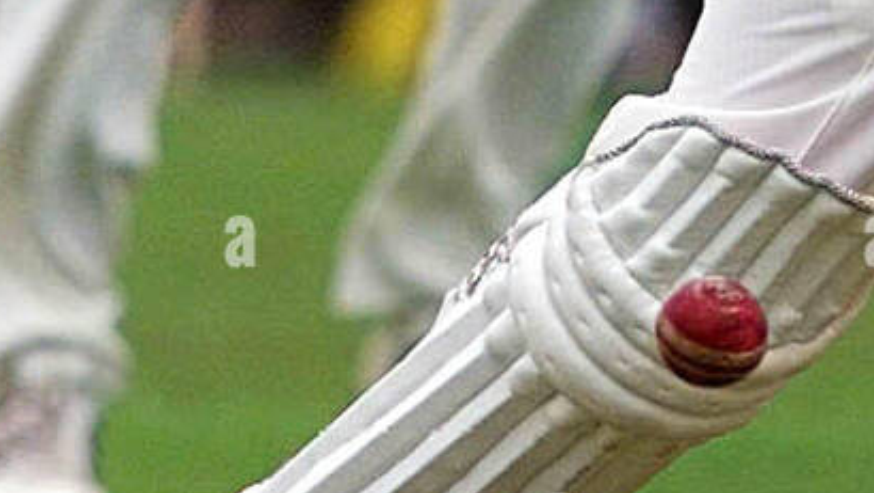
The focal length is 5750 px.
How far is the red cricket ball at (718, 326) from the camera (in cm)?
507.4
